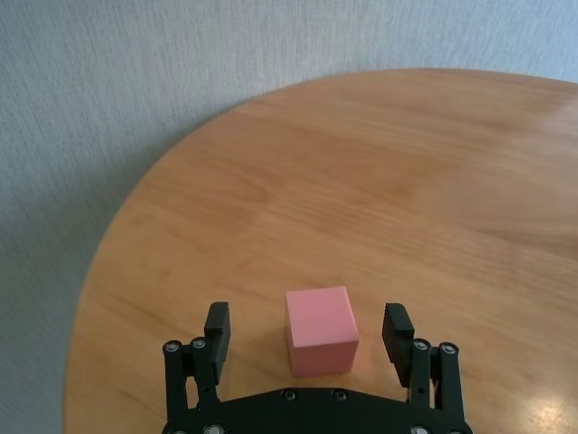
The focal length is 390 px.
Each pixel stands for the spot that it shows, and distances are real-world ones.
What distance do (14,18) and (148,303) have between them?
22.6 cm

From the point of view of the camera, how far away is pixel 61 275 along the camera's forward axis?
0.406m

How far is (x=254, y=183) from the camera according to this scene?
1.010 feet

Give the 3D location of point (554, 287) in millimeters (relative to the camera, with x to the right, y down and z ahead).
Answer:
(159, 42, 233)

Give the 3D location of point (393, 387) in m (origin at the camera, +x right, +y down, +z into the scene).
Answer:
(0.050, 0.082, 0.187)

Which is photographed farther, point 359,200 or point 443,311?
point 359,200

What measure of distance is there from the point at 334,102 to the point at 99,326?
1.023ft

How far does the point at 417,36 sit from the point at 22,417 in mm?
715

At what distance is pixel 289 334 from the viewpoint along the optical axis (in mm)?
183

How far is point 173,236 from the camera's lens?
0.866ft

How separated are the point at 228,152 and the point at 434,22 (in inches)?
14.96

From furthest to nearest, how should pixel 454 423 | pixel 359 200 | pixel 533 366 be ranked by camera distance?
1. pixel 359 200
2. pixel 533 366
3. pixel 454 423

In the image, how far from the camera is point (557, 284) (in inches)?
9.21

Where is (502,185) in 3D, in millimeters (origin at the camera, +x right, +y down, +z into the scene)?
(168, -25, 307)

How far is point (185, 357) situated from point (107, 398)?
2.92 inches

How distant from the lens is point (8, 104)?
0.963 feet

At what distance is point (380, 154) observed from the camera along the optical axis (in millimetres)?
340

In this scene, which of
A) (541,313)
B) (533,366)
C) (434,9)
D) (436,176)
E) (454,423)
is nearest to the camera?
(454,423)

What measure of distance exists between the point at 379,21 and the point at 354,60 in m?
0.053

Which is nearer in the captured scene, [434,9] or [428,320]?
[428,320]

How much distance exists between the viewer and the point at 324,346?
173 millimetres

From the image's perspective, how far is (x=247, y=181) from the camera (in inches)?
12.20

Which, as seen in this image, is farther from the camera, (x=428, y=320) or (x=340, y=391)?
(x=428, y=320)
